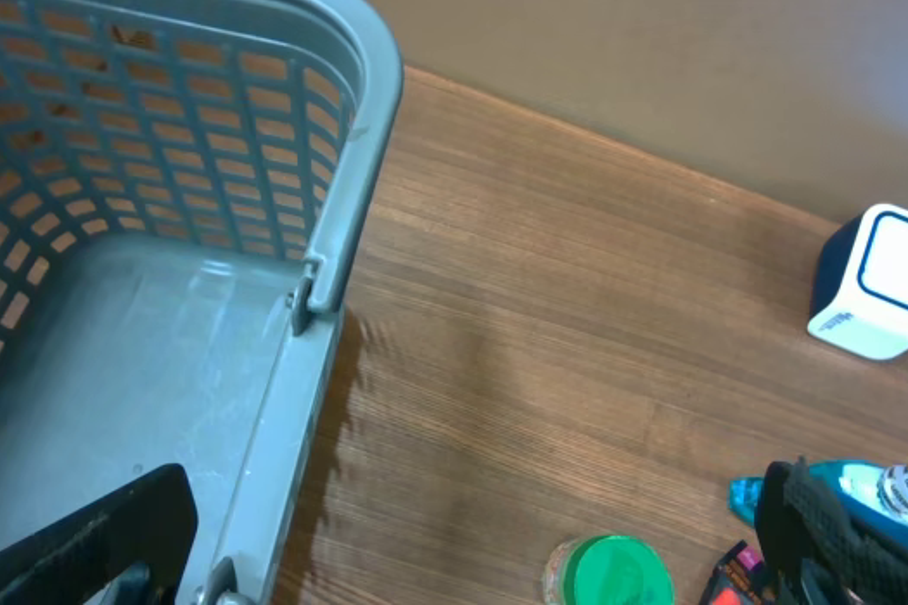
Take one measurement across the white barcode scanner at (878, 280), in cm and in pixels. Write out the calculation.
Physical size ≈ 14.2 cm
Edge pixels: (856, 352), (902, 207)
Size in the image = √((902 − 856)² + (352 − 207)²) = 152 px
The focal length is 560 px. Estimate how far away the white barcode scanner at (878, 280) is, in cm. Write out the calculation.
Depth = focal length × physical size ÷ size in the image = 560 × 14.2 ÷ 152 = 52.3 cm
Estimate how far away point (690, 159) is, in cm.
62.5
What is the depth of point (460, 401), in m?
0.476
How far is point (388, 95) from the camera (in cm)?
23.4
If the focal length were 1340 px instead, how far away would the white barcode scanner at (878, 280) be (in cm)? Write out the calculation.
Depth = focal length × physical size ÷ size in the image = 1340 × 14.2 ÷ 152 = 125.2 cm
